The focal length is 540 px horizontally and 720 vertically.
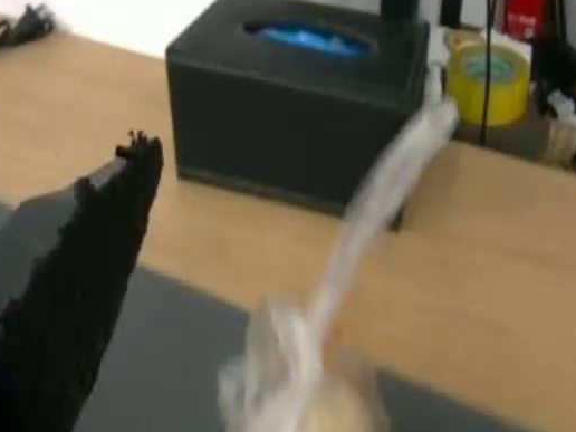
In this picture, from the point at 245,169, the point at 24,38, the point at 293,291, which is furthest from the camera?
the point at 24,38

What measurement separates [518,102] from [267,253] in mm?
527

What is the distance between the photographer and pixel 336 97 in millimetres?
404

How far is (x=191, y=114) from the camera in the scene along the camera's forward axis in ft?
1.503

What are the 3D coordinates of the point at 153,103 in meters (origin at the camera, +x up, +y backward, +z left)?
(0.090, -0.583, 0.139)

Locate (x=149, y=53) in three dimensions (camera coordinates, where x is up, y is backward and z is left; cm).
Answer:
(14.8, -66.4, 16.5)

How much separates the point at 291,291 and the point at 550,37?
2.207 m

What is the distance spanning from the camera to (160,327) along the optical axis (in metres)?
0.381

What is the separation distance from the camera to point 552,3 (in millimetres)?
2246

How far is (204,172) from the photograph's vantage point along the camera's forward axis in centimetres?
48.4

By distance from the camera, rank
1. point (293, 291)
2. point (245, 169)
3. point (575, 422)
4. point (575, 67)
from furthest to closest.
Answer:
point (575, 67) → point (245, 169) → point (293, 291) → point (575, 422)

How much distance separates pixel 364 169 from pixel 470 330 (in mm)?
122

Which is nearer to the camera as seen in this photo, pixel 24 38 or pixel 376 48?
pixel 376 48

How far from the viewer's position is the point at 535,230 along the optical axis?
17.12 inches

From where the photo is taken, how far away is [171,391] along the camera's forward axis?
13.75 inches

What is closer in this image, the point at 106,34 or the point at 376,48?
the point at 376,48

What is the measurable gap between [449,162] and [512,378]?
0.645 ft

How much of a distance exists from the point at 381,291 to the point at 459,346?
0.063 meters

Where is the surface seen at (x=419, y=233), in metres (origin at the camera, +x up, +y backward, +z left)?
(-0.011, -0.437, -0.108)

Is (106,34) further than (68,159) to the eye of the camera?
Yes

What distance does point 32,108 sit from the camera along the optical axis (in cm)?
57.7

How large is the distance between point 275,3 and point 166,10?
0.182m

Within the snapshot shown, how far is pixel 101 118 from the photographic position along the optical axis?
563 millimetres
